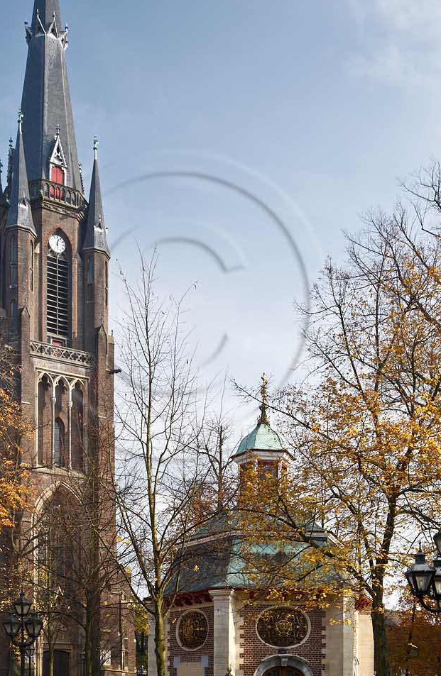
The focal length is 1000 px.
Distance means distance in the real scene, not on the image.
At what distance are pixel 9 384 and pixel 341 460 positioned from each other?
44548 millimetres

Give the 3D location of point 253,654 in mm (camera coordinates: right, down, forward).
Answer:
(1111, 10866, 34483)

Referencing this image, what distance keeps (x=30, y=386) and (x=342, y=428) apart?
1998 inches

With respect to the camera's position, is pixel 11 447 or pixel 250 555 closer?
pixel 250 555

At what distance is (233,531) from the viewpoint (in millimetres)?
34441

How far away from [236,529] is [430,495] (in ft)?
17.7

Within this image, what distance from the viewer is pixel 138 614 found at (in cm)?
4141

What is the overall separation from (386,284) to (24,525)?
3481 centimetres

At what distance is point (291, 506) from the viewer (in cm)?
2640

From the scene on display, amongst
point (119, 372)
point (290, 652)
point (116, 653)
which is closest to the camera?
point (119, 372)

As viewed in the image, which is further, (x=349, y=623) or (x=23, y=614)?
(x=349, y=623)

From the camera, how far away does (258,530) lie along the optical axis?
2658 cm

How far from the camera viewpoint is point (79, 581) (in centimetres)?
3409

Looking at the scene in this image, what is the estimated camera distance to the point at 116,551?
30999mm

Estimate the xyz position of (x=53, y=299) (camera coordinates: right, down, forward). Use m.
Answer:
(-13.27, -3.04, 78.94)

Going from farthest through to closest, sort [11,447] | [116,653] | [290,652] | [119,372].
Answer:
[116,653]
[11,447]
[290,652]
[119,372]

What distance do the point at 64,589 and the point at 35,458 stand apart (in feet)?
46.3

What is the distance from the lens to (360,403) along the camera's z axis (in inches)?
1028

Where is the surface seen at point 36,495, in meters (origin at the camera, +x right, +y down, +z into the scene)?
(-8.92, 7.65, 48.19)

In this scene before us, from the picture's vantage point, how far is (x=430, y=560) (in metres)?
26.1

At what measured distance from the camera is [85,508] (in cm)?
3410

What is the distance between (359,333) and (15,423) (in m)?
15.4

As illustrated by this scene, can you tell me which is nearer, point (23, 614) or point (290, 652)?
point (23, 614)
